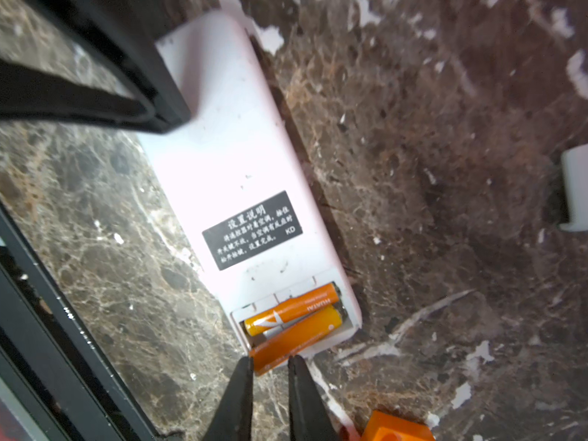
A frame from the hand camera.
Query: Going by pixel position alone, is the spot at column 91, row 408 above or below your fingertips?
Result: The spot at column 91, row 408 appears below the fingertips in the image.
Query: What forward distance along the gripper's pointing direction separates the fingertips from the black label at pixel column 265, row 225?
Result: About 0.025 meters, forward only.
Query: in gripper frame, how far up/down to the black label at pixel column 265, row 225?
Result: It's 0.045 meters up in the gripper's frame.
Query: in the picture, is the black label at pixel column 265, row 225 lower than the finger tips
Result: No.
